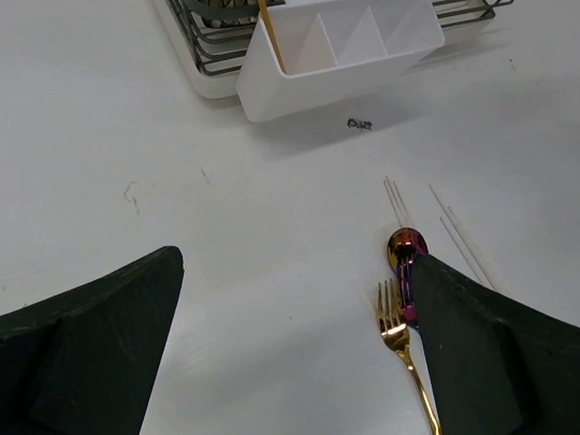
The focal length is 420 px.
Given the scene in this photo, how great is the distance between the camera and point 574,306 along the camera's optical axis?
431 millimetres

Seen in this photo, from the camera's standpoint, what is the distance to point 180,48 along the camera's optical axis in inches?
15.22

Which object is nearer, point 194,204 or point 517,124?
point 194,204

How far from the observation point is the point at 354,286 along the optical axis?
1.255 ft

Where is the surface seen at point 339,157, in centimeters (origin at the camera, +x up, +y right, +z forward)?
(6.1, 5.1, 42.8)

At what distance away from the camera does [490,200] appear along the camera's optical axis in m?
0.455

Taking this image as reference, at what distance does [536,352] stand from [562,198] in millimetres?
507

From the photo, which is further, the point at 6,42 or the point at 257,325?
the point at 6,42

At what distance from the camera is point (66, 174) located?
1.176 ft

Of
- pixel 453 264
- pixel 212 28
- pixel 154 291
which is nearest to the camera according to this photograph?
pixel 154 291

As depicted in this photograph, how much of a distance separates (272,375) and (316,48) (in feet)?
0.843

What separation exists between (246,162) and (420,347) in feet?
0.767

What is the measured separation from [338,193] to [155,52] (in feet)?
0.752

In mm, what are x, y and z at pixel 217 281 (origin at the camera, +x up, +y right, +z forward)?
(-54, -60, 356)

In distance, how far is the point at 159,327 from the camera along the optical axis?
13.1 cm

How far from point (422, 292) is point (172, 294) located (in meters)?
0.083

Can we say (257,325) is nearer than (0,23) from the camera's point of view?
Yes

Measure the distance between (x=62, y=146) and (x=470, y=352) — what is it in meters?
0.371

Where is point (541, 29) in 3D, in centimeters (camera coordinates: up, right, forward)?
(27.5, 36.8, 58.9)

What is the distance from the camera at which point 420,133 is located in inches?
18.30

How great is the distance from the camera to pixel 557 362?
0.059 meters

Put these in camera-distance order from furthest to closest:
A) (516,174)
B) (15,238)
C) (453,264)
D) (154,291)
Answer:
(516,174), (453,264), (15,238), (154,291)

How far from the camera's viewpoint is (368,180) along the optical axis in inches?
16.78
